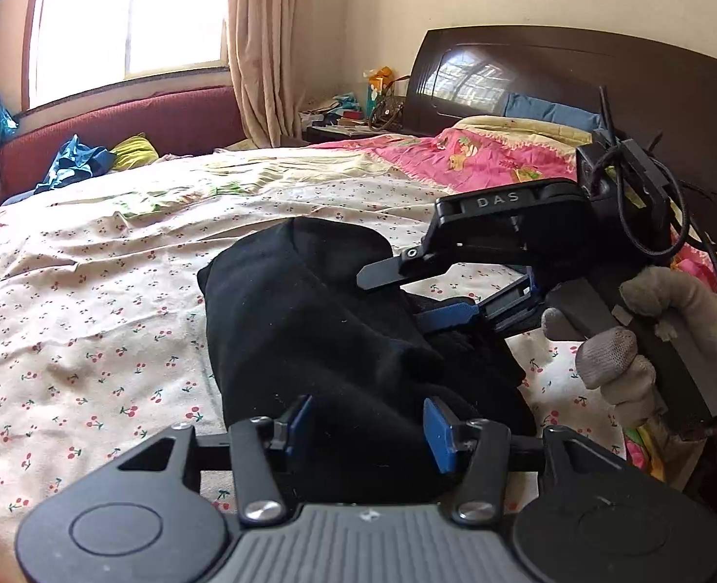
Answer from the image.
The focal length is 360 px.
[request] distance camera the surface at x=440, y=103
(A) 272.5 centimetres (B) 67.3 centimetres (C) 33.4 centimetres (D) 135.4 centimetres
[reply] (D)
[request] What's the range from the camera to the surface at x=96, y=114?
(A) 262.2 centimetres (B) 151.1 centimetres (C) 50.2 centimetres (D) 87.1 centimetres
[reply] (B)
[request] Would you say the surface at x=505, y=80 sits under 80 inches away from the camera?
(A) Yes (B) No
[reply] (A)
